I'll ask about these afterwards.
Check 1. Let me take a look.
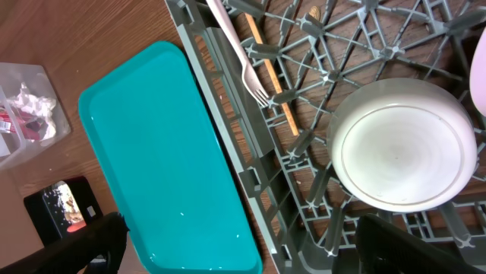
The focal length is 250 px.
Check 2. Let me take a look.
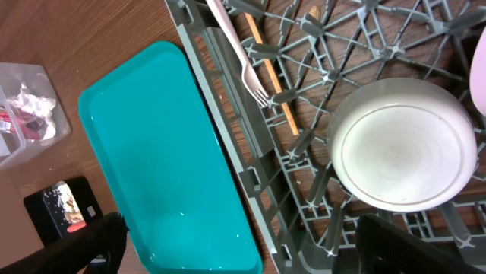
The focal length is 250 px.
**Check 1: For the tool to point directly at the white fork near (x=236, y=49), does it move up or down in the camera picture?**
Up.

